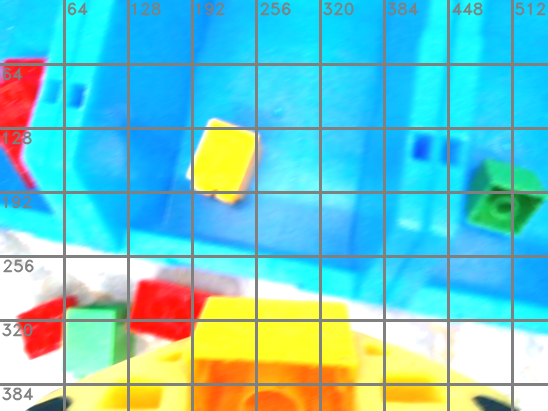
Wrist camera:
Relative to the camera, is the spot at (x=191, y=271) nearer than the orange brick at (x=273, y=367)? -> No
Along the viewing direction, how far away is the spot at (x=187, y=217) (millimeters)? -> 258 millimetres
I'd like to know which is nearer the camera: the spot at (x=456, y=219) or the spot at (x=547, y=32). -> The spot at (x=456, y=219)
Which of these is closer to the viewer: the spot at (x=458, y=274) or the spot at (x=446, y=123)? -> The spot at (x=446, y=123)
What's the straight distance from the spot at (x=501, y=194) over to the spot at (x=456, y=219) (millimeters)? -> 108 millimetres
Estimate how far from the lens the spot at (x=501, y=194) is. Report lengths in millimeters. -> 224 millimetres
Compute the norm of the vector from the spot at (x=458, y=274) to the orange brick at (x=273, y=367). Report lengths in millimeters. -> 204 millimetres
